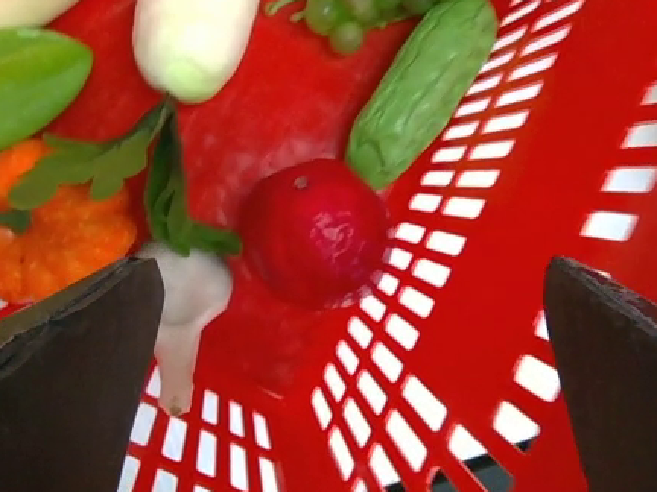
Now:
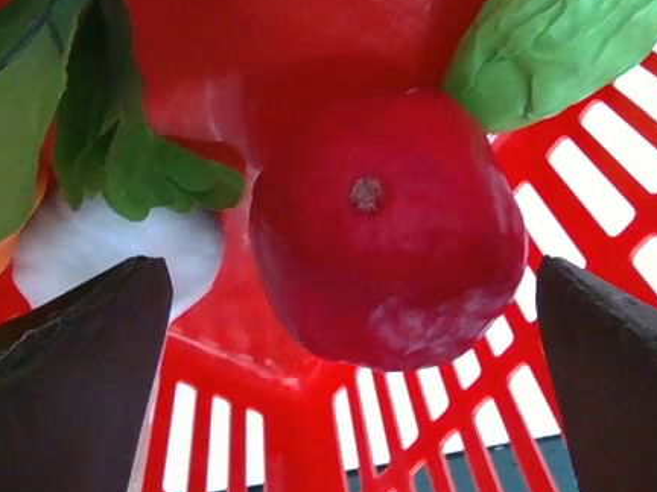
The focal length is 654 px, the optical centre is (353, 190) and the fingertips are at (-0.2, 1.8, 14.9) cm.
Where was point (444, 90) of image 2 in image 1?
[343, 165]
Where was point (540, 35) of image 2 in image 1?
[376, 125]
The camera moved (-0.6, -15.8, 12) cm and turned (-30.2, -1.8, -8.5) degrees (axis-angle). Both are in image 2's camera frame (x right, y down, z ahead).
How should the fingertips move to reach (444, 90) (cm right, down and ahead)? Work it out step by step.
In image 1: (343, 165)
Lens distortion: small
With the camera's turn undone = (343, 165) rotated by (30.2, 1.8, 8.5) degrees = (398, -223)
Disparity in y = -223 - 90 = -313 px
Pixels from centre = -223 - 190 = -413 px
Depth = (focal length · move down - pixels from centre · move ahead) / disparity = (654 · (-15.8) - (-413) · 12) / (-313) = (-10333.2 - (-4956)) / (-313) = -5377.2 / (-313) = 17.2 cm
Right of the camera = (x - centre x) · depth / focal length = (444 - 353) · 17.2 / 654 = 2.4 cm
Down from the camera = (y - centre y) · depth / focal length = (90 - 190) · 17.2 / 654 = -2.6 cm
From the fingertips = (right, down, depth) - fingertips = (2.4, -2.6, 17.2) - (-0.2, 1.8, 14.9) = (2.6, -4.4, 2.3) cm
Between the fingers? no
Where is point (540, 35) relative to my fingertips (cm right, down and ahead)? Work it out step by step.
In image 1: (376, 125)
Lens distortion: small
With the camera's turn undone = (376, 125) rotated by (30.2, 1.8, 8.5) degrees = (446, -275)
Disparity in y = -275 - 35 = -310 px
Pixels from centre = -275 - 190 = -465 px
Depth = (focal length · move down - pixels from centre · move ahead) / disparity = (654 · (-15.8) - (-465) · 12) / (-310) = (-10333.2 - (-5580)) / (-310) = -4753.2 / (-310) = 15.3 cm
Right of the camera = (x - centre x) · depth / focal length = (540 - 353) · 15.3 / 654 = 4.4 cm
Down from the camera = (y - centre y) · depth / focal length = (35 - 190) · 15.3 / 654 = -3.6 cm
From the fingertips = (right, down, depth) - fingertips = (4.4, -3.6, 15.3) - (-0.2, 1.8, 14.9) = (4.6, -5.4, 0.4) cm
Between the fingers? no
